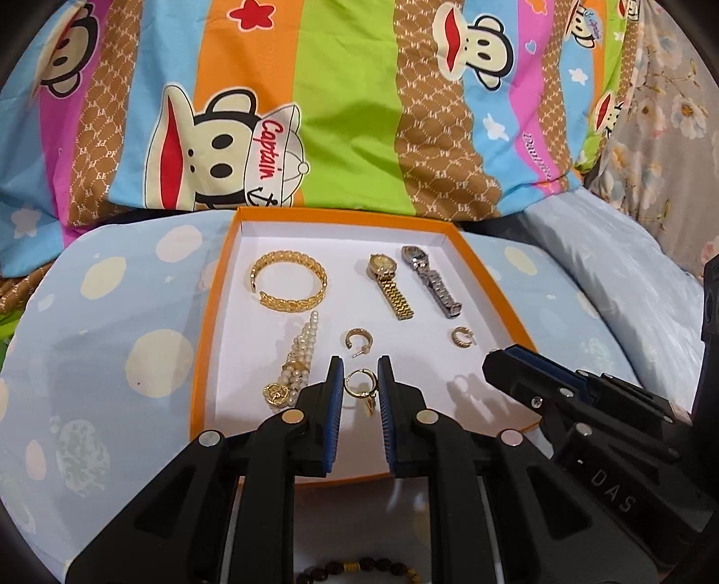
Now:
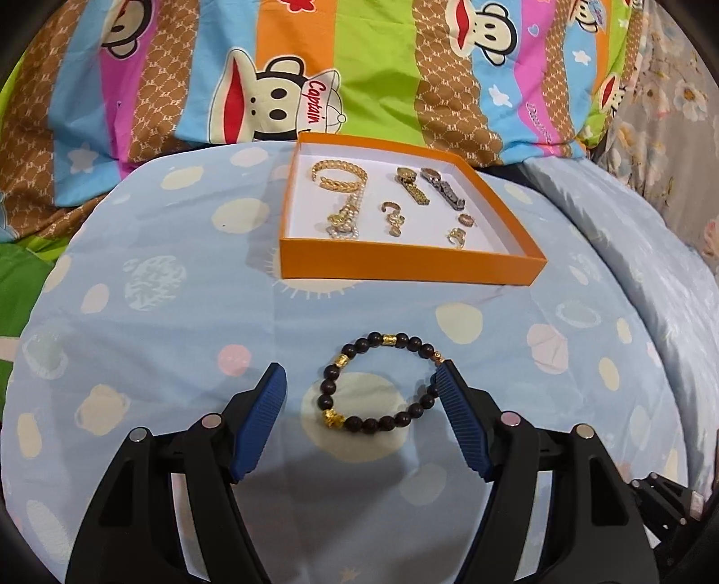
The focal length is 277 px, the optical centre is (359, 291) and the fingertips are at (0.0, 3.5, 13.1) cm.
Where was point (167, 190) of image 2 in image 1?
[86, 300]
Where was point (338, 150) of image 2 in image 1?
[290, 230]
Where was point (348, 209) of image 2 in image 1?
[293, 368]
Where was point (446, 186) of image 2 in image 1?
[436, 279]
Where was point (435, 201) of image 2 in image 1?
[421, 306]
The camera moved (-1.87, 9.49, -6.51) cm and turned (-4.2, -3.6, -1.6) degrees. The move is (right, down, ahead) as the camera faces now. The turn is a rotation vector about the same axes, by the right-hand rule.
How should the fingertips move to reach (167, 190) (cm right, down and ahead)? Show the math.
Match in image 1: (86, 300)
Lens distortion: too large to triangulate
Depth ≈ 22.3 cm
Right of the camera ≈ -19.9 cm
Down from the camera ≈ -10.5 cm
Offset = (right, down, depth) - fingertips = (-19.9, -10.5, 22.3) - (0.0, 3.5, 13.1) = (-19.9, -14.0, 9.2) cm
Between the fingers? no
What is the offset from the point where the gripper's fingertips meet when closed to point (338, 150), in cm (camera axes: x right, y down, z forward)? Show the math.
Match in image 1: (290, 230)
Lens distortion: too large to triangulate
Depth ≈ 30.0 cm
Right of the camera ≈ -2.4 cm
Down from the camera ≈ -16.8 cm
Offset = (right, down, depth) - fingertips = (-2.4, -16.8, 30.0) - (0.0, 3.5, 13.1) = (-2.4, -20.3, 16.9) cm
Between the fingers? no
